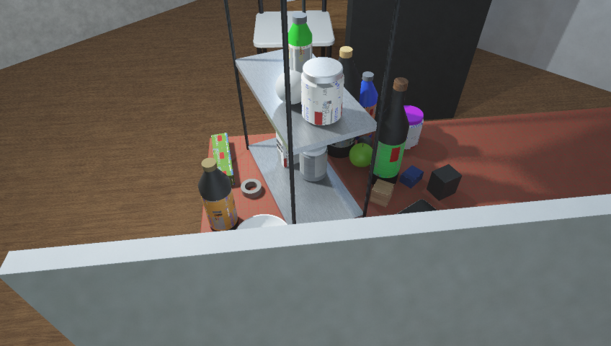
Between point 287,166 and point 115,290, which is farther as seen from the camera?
point 287,166

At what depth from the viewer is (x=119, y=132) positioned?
7.323 ft

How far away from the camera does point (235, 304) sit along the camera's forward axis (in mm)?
343

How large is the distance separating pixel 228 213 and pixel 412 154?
0.56 meters

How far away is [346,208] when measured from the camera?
94.4 cm

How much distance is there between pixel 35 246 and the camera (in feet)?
5.49

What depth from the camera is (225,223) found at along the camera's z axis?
34.76 inches

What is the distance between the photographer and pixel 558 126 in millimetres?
1190

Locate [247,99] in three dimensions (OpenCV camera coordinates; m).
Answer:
(-0.374, -0.472, 2.462)

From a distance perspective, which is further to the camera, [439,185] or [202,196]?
[439,185]

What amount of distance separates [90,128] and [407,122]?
2.05 meters

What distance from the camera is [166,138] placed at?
2.19m

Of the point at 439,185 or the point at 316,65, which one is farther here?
the point at 439,185

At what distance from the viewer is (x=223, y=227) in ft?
2.92

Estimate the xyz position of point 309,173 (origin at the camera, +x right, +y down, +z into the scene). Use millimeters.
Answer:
(10, 1, 984)

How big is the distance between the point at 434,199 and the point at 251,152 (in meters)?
0.52

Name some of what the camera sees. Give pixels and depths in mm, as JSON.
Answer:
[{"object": "jar", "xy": [322, 91], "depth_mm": 676}, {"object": "box", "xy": [223, 155], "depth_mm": 1051}, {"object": "bottle", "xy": [299, 42], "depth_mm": 789}, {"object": "block", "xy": [444, 182], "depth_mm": 933}]

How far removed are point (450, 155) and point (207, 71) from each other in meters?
2.08
